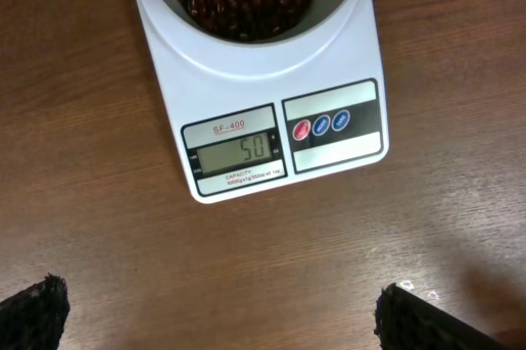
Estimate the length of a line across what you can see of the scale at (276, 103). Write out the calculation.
Actual size ≈ 15.2 cm
Edge pixels: (165, 103), (379, 54)
Size in pixels = √((379 − 165)² + (103 − 54)²) = 220 px
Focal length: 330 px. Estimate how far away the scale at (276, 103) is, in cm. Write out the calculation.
Distance = focal length × actual size / size in pixels = 330 × 15.2 / 220 = 22.8 cm
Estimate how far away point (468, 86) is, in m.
0.255
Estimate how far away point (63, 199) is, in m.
0.266
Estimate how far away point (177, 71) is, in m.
0.226
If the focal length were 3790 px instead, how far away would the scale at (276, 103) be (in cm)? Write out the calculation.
Distance = focal length × actual size / size in pixels = 3790 × 15.2 / 220 = 261.9 cm
